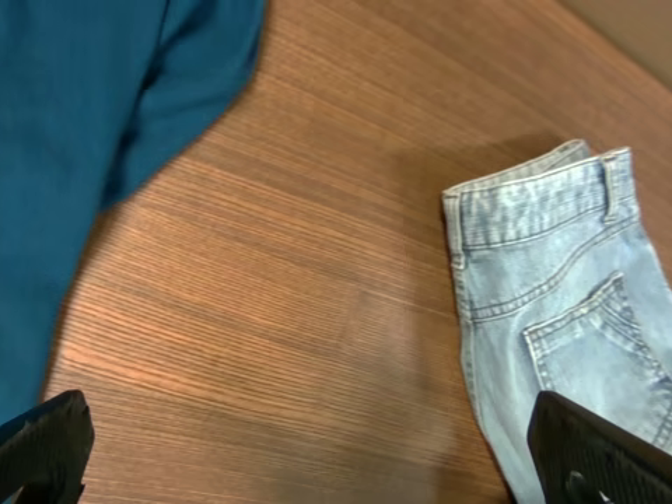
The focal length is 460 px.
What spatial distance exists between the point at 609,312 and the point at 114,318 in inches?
13.92

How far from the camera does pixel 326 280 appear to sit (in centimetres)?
30.2

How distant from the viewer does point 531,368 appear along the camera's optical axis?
0.334m

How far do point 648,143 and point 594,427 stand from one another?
446mm

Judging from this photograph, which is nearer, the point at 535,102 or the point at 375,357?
the point at 375,357

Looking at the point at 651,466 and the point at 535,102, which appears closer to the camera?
the point at 651,466

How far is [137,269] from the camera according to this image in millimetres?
255

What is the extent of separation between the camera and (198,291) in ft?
0.883

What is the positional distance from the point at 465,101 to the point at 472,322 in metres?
0.164

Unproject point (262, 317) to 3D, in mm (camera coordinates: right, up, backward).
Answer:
(-47, -41, -285)

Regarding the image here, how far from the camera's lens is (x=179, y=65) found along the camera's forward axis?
245 mm

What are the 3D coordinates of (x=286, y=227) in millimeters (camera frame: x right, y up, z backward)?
(-32, 16, -291)

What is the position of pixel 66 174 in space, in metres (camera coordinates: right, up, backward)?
(-0.131, 0.038, -0.213)

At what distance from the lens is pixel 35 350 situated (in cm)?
22.7

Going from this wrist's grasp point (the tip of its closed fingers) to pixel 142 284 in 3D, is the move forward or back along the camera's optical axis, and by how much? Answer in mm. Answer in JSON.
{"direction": "forward", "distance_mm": 162}

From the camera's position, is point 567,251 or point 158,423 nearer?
point 158,423

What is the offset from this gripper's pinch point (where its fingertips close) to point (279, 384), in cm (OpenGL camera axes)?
(-3.1, -5.1, -19.5)

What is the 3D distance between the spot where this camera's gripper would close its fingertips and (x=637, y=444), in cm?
5.7

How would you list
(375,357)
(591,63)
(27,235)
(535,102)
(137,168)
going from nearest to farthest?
(27,235) → (137,168) → (375,357) → (535,102) → (591,63)

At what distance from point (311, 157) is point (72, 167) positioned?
0.462ft

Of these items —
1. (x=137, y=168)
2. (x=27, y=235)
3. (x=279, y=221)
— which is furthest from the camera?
(x=279, y=221)

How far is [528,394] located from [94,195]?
31.0cm

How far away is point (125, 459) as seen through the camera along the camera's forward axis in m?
0.254

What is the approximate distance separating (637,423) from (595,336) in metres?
0.078

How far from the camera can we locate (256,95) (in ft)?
0.926

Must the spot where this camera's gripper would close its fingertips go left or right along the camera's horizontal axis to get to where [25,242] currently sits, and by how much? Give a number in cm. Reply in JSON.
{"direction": "left", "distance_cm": 14.4}

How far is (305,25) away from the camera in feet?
0.965
